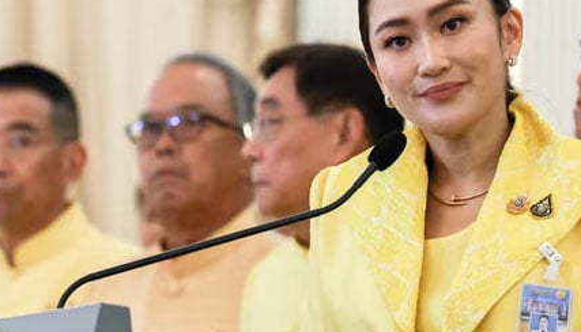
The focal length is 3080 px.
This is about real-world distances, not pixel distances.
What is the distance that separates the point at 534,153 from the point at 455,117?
154 millimetres

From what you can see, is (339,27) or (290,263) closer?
(290,263)

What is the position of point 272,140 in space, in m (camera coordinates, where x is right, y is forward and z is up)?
(-0.04, 7.08, 0.06)

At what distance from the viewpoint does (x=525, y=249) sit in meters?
4.19

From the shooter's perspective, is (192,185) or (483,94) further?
(192,185)

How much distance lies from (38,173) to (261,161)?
1978mm

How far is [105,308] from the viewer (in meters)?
3.21

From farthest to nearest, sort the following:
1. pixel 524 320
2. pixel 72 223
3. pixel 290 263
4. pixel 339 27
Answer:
pixel 339 27
pixel 72 223
pixel 290 263
pixel 524 320

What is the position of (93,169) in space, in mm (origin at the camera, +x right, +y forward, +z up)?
(-839, 13109, -14)

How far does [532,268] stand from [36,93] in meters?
5.05

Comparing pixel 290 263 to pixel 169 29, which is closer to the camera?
pixel 290 263

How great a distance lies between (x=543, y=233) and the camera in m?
4.21

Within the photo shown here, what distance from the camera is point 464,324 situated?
4184 millimetres

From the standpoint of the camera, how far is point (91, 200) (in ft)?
42.9

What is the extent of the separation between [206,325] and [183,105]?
0.69 m

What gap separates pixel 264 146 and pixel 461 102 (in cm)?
278

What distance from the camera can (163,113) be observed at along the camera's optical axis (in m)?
8.33

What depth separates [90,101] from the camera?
43.5 feet

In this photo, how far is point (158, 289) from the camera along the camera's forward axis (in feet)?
27.1

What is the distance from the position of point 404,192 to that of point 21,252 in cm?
468

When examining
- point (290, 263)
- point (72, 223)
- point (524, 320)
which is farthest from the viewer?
point (72, 223)

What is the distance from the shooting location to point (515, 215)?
168 inches

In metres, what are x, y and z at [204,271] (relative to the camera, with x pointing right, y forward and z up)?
(-0.23, 8.27, -0.28)
